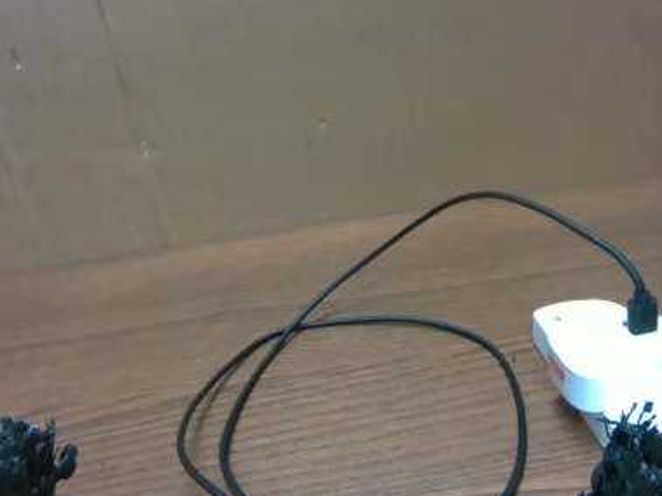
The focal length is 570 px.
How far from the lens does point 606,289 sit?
1.461 feet

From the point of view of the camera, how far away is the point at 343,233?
0.637 m

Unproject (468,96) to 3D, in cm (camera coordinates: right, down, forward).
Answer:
(14.1, -15.5, 57.9)

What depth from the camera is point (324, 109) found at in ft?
1.916

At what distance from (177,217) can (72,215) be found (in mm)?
118

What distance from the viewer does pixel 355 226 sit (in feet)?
2.107

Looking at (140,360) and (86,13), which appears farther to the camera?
(86,13)

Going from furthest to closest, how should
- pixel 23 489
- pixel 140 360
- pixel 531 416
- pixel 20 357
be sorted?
1. pixel 20 357
2. pixel 140 360
3. pixel 531 416
4. pixel 23 489

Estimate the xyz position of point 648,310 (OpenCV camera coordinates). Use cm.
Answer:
(16.9, 3.3, 30.1)

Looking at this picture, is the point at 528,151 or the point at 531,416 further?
the point at 528,151

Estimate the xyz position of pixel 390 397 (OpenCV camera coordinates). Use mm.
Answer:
(40, 100, 383)

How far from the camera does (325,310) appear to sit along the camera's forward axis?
1.634ft

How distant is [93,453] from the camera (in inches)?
15.29

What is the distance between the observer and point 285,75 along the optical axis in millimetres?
570

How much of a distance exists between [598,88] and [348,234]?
0.298 m

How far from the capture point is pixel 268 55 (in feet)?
1.841

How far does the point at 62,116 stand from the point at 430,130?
1.261 ft

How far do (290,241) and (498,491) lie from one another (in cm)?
39.0

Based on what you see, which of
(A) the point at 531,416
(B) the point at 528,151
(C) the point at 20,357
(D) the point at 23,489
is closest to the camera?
(D) the point at 23,489

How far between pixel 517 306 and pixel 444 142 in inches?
8.66

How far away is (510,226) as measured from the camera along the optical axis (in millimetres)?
573

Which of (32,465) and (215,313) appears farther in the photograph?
(215,313)

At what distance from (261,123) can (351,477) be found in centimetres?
38.1
